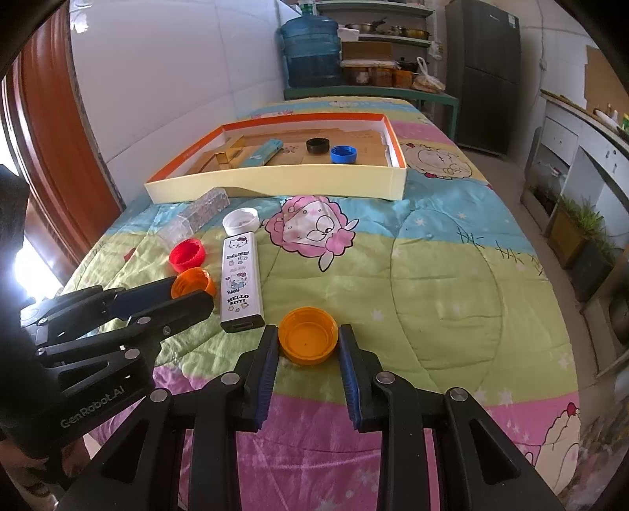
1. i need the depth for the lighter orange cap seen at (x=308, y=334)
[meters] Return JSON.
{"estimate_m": 0.120}
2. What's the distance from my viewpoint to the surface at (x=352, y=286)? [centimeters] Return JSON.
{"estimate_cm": 15.0}
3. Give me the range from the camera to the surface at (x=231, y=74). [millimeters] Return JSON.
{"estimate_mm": 493}
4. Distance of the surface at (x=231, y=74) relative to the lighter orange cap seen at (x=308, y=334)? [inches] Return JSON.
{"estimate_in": 28.5}
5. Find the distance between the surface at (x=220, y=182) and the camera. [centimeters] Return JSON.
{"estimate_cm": 22.6}
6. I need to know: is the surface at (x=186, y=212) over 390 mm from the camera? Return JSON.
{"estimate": false}
